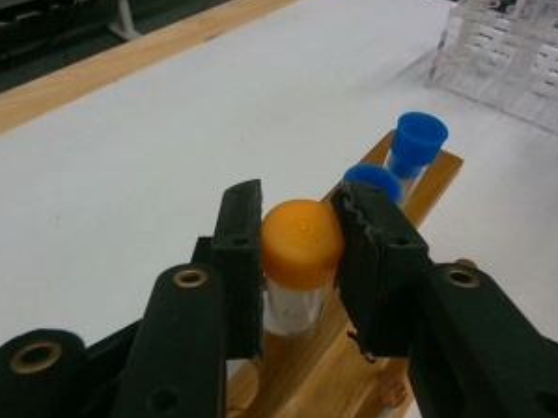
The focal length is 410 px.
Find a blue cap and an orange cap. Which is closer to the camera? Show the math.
Blue cap: at (420, 131), depth ≈ 13.1 cm
Orange cap: at (299, 228), depth ≈ 8.6 cm
Compare the depths: 8.6 < 13.1
Closer to the camera: orange cap
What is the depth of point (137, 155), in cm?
30.4
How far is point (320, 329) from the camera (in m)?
0.12
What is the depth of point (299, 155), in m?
0.31
